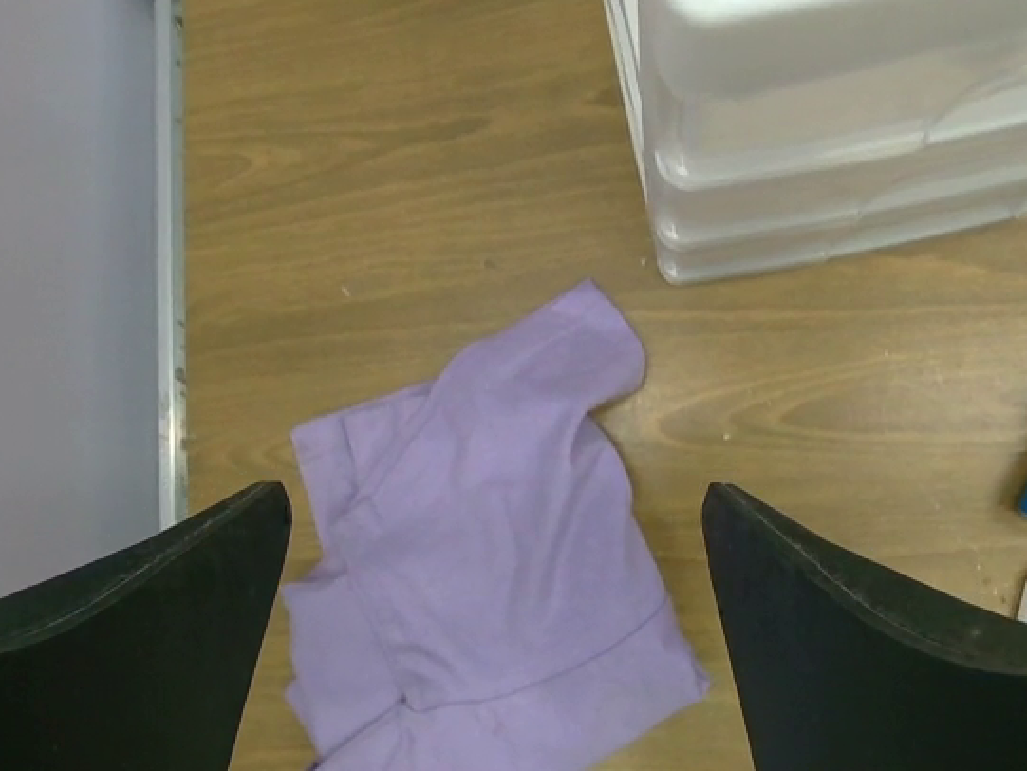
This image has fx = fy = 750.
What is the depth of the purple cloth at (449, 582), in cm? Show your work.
Physical span ≈ 17.4 cm
Edge pixels: (291, 613), (643, 544)
Span in pixels = √((643 − 291)² + (613 − 544)²) = 359 px
Distance from the camera = focal length × physical span / span in pixels = 750 × 17.4 / 359 = 36.4 cm
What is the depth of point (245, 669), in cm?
12.8
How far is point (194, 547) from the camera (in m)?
0.109
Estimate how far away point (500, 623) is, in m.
0.332
